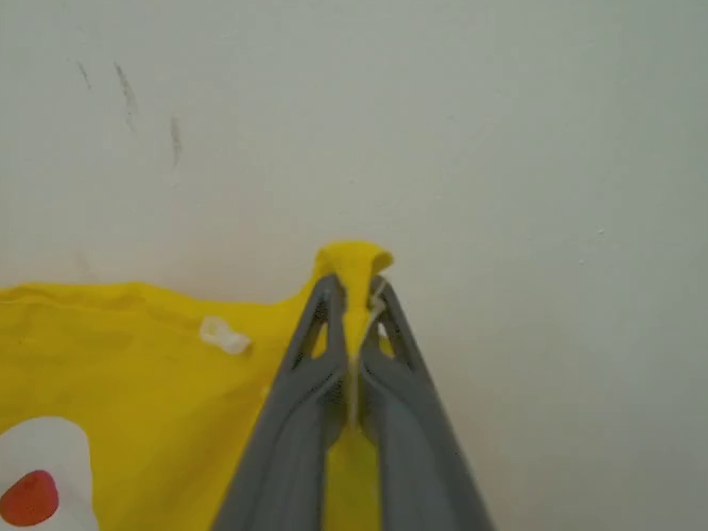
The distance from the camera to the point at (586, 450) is 199 mm.
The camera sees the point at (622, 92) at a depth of 173 mm.
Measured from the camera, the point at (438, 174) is 178 mm away.
